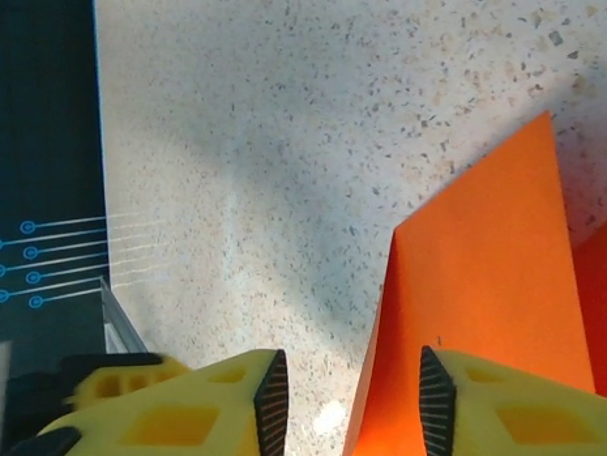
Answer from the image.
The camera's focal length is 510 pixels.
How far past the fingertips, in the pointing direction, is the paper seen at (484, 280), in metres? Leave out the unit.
0.068

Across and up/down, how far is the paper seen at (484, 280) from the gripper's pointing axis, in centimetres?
4.3 to the right and 3.0 down

